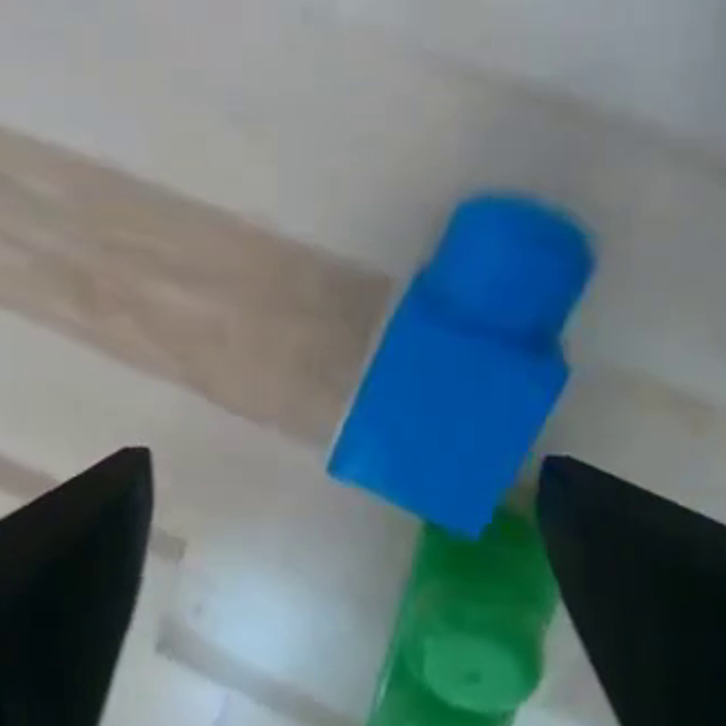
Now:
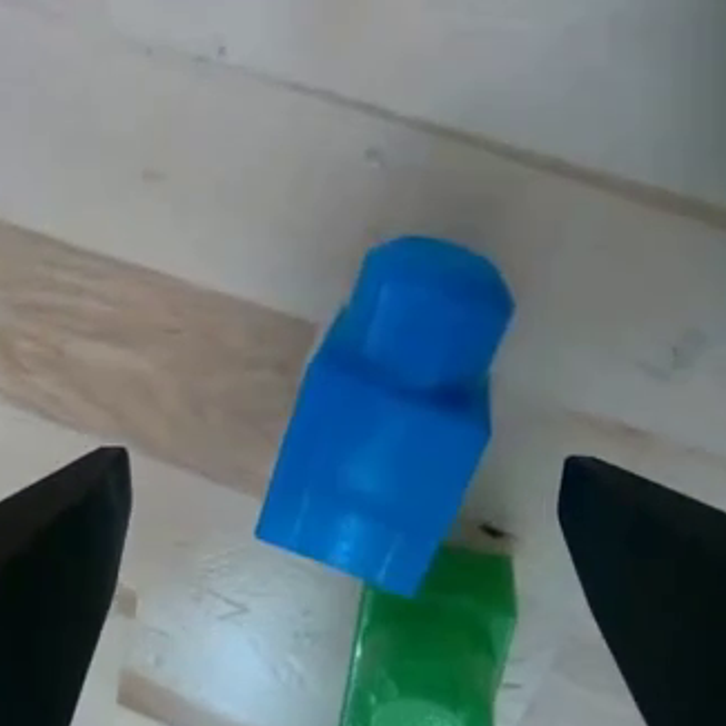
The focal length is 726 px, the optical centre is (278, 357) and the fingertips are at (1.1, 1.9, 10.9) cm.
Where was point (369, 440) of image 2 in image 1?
[449, 383]
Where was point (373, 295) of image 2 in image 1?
[464, 241]
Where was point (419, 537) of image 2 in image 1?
[485, 484]
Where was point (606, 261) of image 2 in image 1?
[686, 229]
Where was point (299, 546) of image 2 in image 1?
[368, 483]
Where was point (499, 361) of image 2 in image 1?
[576, 319]
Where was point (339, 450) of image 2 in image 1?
[418, 391]
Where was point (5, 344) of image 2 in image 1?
[84, 283]
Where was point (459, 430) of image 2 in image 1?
[535, 382]
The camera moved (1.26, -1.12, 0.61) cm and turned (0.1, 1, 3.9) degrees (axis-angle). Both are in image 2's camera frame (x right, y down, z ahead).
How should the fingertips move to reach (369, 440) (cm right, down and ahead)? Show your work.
In image 1: (449, 383)
Lens distortion: small
Corrected for the turn = (449, 383) rotated by (-0.1, -1, -3.9) degrees = (437, 373)
Shift in x = 437 - 369 = 68 px
Pixels from centre = 437 - 278 = 159 px
Depth = (focal length * move right - pixels from centre * move ahead) / shift = (726 * 1.26 - 159 * 0.61) / 68 = (914.76 - 96.99) / 68 = 817.77 / 68 = 12.0 cm
Right of the camera = (x - centre x) * depth / focal length = (369 - 278) * 12.0 / 726 = 1.5 cm
Down from the camera = (y - centre y) * depth / focal length = (440 - 357) * 12.0 / 726 = 1.4 cm
Offset = (right, down, depth) - fingertips = (1.5, 1.4, 12.0) - (1.1, 1.9, 10.9) = (0.4, -0.5, 1.1) cm
Between the fingers? maybe
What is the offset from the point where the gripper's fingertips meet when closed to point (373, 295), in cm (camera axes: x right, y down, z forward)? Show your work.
In image 1: (464, 241)
Lens distortion: small
Corrected for the turn = (464, 241) rotated by (-0.1, -1, -3.9) degrees = (442, 231)
Shift in x = 442 - 373 = 69 px
Pixels from centre = 442 - 278 = 164 px
Depth = (focal length * move right - pixels from centre * move ahead) / shift = (726 * 1.26 - 164 * 0.61) / 69 = (914.76 - 100.04) / 69 = 814.72 / 69 = 11.8 cm
Right of the camera = (x - centre x) * depth / focal length = (373 - 278) * 11.8 / 726 = 1.5 cm
Down from the camera = (y - centre y) * depth / focal length = (295 - 357) * 11.8 / 726 = -1.0 cm
Offset = (right, down, depth) - fingertips = (1.5, -1.0, 11.8) - (1.1, 1.9, 10.9) = (0.4, -2.9, 0.9) cm
Between the fingers? no
